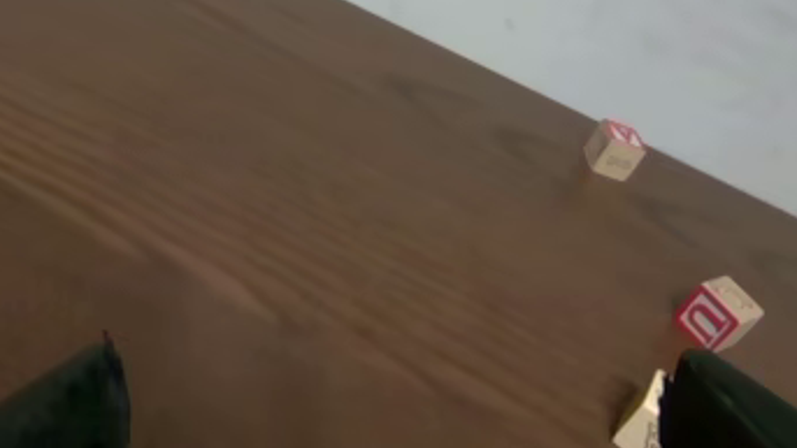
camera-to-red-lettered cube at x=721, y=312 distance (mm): 413
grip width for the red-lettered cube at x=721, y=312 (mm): 38
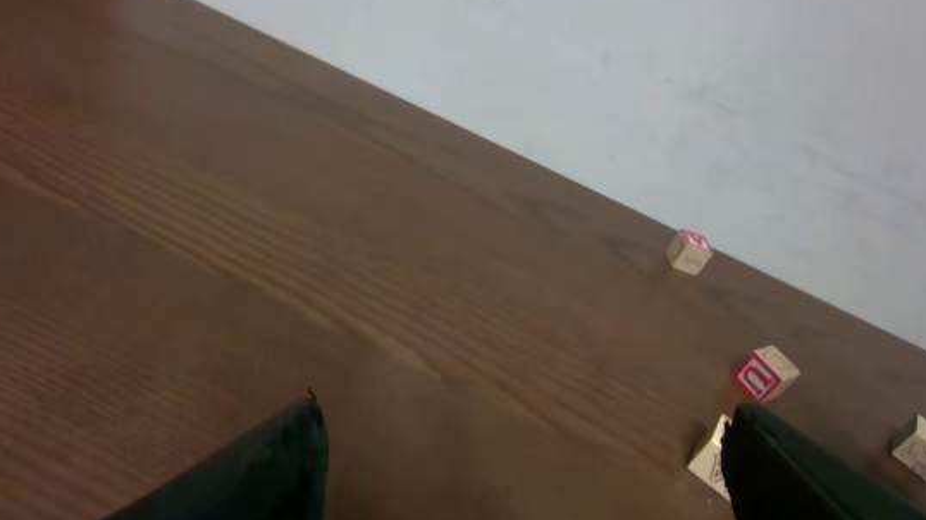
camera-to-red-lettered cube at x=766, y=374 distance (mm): 414
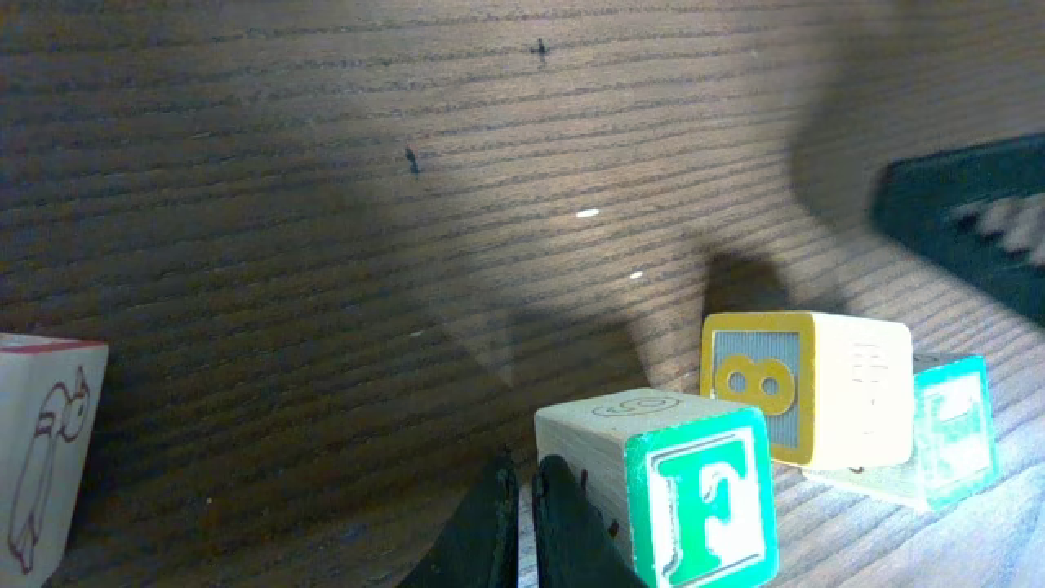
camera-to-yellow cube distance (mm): 101
